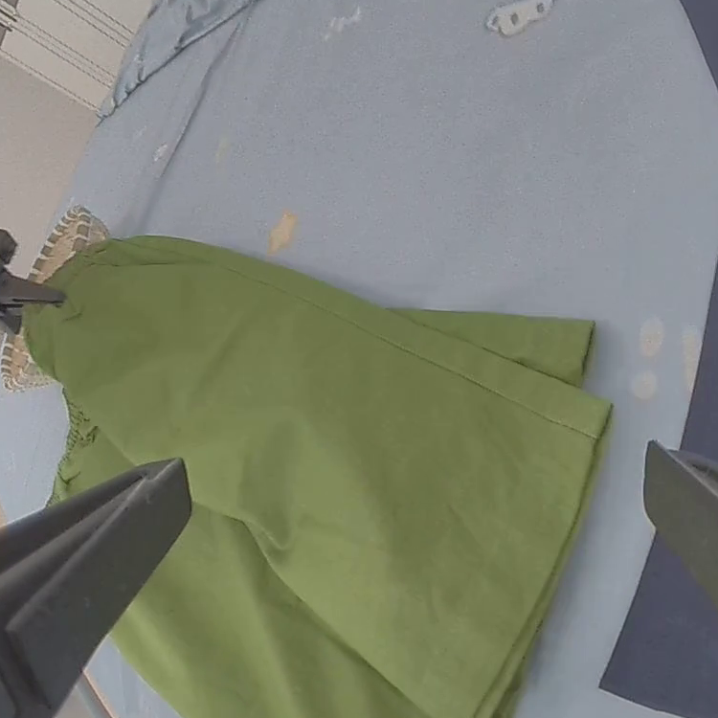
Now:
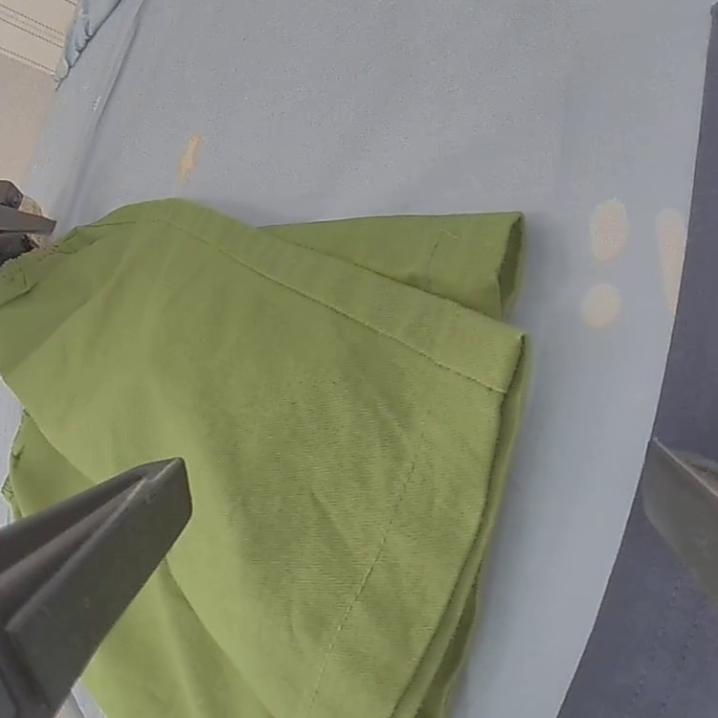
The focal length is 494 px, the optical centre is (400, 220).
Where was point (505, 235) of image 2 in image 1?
[586, 335]
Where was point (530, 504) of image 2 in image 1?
[593, 513]
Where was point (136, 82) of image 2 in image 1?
[211, 145]
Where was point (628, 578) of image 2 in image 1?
[658, 558]
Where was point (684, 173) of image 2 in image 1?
[701, 303]
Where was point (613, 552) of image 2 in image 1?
[648, 543]
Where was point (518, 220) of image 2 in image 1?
[592, 326]
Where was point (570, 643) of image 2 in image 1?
[618, 607]
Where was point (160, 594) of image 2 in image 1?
[256, 602]
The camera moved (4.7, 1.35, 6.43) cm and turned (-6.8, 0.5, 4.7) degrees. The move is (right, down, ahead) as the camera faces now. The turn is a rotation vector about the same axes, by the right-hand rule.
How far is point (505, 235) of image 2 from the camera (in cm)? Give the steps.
Match in image 1: (586, 335)
Lens distortion: too large to triangulate
Depth by eye ~ 12.6 cm
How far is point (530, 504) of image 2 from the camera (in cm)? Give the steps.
Match in image 1: (593, 513)
Lens distortion: too large to triangulate
Depth by eye ~ 11.1 cm
